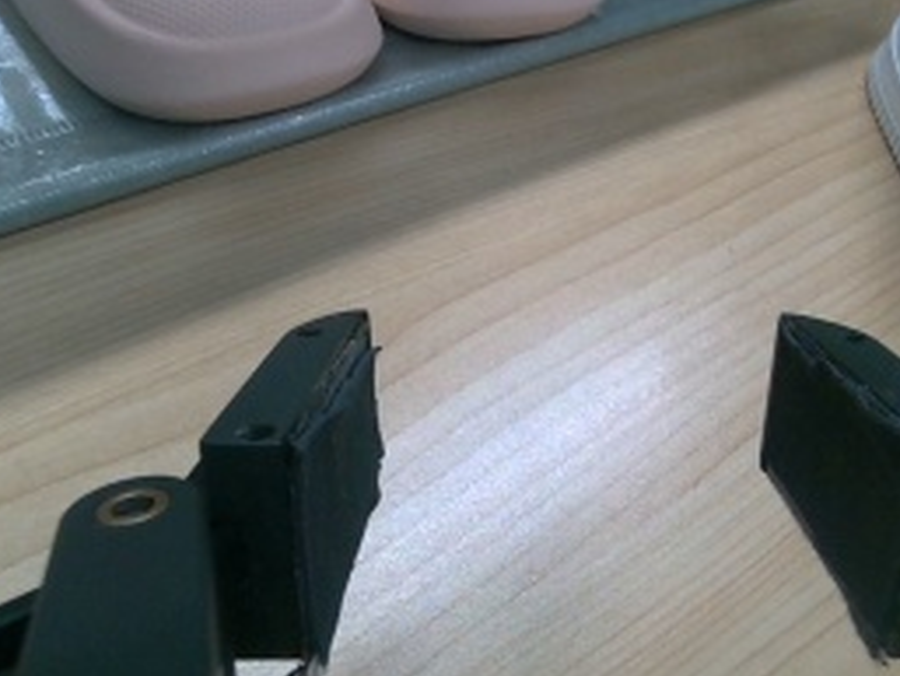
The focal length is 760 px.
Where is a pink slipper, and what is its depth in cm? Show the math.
Pixel: (201, 40)
Opposite edges: (43, 42), (379, 42)
Size in the image = 379 - 43 = 336 px
True size ≈ 8.8 cm
Depth = focal length × true size / size in the image = 760 × 8.8 / 336 = 19.9 cm
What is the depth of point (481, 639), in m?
0.16
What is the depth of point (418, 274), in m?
0.21
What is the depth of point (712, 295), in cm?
22.5
